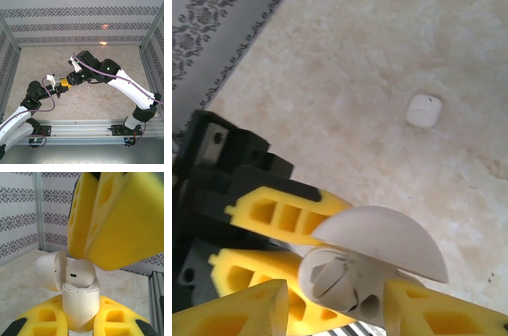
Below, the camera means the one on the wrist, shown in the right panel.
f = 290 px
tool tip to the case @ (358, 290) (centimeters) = 1.1
